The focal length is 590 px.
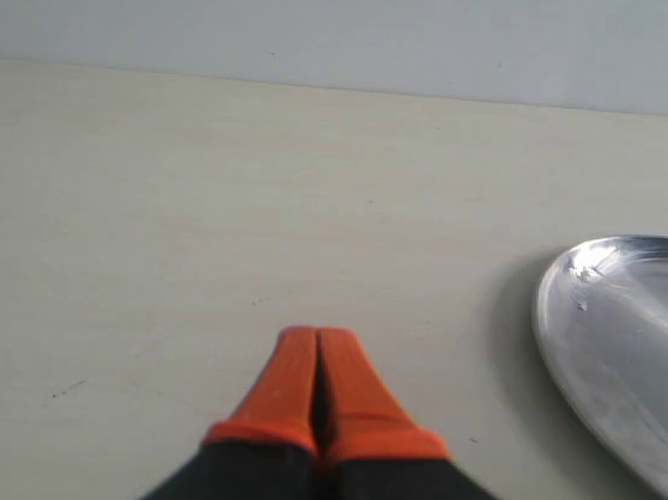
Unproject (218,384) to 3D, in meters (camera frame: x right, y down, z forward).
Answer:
(-0.063, 0.073, 0.324)

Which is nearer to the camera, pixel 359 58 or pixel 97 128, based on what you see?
pixel 97 128

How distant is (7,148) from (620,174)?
1.804ft

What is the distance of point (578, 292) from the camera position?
410 mm

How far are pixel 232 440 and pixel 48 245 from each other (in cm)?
36.8

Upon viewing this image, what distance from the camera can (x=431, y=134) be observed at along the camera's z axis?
1.951 ft

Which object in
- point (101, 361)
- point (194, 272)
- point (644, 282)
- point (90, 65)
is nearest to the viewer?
point (101, 361)

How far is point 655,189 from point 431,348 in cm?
32.2

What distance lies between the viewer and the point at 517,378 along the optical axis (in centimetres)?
35.2

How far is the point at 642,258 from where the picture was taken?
0.44 m

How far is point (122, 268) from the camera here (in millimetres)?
387

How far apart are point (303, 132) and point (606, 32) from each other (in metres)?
0.34

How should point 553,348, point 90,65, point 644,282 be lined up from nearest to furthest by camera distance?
point 553,348 → point 644,282 → point 90,65

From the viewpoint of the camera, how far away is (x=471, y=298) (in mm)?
402

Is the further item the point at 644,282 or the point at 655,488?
the point at 644,282

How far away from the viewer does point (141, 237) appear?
1.360ft

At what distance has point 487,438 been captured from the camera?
317 mm

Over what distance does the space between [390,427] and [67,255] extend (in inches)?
14.18

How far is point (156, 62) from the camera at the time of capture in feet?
2.06

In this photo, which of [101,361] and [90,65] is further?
[90,65]

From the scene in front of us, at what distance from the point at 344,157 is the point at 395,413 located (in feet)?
1.52

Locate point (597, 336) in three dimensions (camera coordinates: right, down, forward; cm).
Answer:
(16.5, 5.4, 38.1)

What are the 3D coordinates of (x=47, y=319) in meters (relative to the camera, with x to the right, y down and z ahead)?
(-0.168, 0.041, 0.346)
